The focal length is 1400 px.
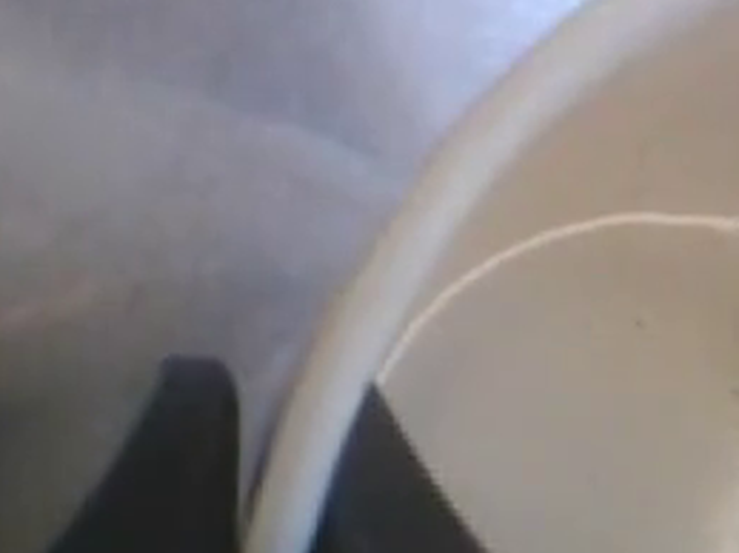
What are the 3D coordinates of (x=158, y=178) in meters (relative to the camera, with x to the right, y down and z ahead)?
(-0.024, -0.011, 0.156)

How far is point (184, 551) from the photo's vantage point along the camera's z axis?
88 millimetres

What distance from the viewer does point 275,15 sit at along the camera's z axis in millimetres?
162

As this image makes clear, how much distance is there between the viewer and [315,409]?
0.356 ft

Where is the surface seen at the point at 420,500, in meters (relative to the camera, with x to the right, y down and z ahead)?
(0.003, 0.015, 0.097)

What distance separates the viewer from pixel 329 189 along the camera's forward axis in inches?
6.50

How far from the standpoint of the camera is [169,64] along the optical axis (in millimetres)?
157

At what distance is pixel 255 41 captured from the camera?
161 millimetres

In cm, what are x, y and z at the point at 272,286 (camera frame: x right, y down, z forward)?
(-1.1, 0.1, 16.2)

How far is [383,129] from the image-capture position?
0.167 metres

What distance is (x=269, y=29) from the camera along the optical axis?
0.161 metres

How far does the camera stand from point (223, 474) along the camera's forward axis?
0.323ft
